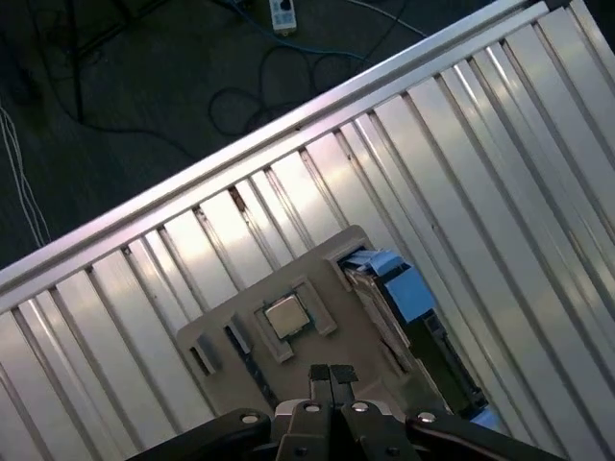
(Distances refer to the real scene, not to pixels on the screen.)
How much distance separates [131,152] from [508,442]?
129.8cm

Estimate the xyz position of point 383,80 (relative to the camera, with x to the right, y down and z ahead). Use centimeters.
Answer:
(7.9, -15.9, 38.7)

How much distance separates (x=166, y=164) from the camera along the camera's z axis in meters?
1.204

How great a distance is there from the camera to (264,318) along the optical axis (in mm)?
354

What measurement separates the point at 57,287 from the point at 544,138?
0.513 m

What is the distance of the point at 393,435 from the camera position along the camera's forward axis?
0.102 meters

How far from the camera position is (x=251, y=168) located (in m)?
0.378

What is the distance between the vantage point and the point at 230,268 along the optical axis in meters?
0.376

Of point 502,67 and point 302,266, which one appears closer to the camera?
point 302,266

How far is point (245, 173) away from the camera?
0.378 meters

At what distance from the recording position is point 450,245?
385 millimetres

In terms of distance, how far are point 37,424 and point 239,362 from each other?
0.202 meters

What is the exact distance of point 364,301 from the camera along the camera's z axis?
314mm

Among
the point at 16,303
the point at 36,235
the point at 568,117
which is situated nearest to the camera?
the point at 16,303

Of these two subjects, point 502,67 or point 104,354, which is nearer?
point 104,354

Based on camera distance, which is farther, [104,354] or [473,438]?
[104,354]

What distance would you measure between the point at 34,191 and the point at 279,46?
2.981 ft

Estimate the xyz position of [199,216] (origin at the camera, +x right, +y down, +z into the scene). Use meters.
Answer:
(-0.107, -0.020, 0.381)

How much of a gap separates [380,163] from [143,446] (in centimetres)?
35.3

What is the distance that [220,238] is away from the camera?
375 mm

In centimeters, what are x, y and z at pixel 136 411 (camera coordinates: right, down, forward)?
(-16.4, 17.0, 36.5)

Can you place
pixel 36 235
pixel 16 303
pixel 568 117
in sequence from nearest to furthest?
pixel 16 303
pixel 568 117
pixel 36 235

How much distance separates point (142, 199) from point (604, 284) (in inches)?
18.73
